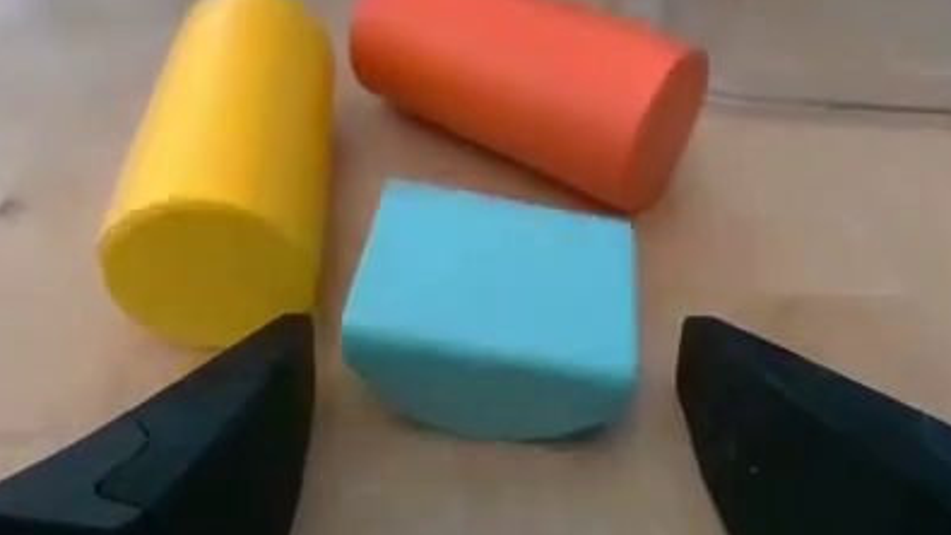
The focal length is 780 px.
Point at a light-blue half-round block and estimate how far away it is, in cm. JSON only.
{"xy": [489, 309], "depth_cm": 9.9}
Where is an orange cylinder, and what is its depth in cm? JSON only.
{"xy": [528, 73], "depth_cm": 13.1}
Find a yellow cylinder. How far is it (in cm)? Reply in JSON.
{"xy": [222, 160], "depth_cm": 10.8}
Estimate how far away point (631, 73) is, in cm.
12.4
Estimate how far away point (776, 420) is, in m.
0.082
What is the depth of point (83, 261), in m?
0.133
